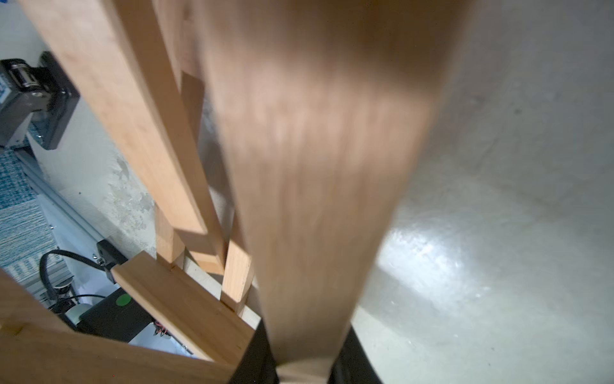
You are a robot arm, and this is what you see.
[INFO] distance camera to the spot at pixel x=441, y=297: 10.9 cm.
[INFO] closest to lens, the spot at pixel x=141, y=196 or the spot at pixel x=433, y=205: The spot at pixel x=433, y=205.
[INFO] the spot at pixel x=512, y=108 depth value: 7.1 cm.
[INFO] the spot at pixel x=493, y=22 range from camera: 6.6 cm.
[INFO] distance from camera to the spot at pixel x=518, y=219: 8.2 cm.
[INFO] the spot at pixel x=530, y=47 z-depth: 6.5 cm.
